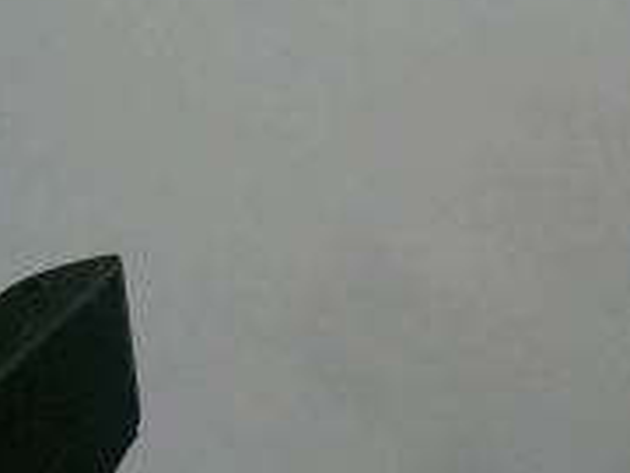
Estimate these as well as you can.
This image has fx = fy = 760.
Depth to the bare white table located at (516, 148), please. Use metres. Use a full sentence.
The estimated depth of the bare white table located at (516, 148) from the camera is 0.225 m.
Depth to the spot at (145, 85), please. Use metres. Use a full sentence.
The estimated depth of the spot at (145, 85) from the camera is 0.289 m.
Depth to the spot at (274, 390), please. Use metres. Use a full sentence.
The estimated depth of the spot at (274, 390) from the camera is 0.207 m.
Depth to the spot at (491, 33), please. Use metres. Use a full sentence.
The estimated depth of the spot at (491, 33) from the camera is 0.253 m.
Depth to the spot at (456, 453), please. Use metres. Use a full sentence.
The estimated depth of the spot at (456, 453) from the camera is 0.182 m.
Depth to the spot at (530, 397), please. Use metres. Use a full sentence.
The estimated depth of the spot at (530, 397) from the camera is 0.184 m.
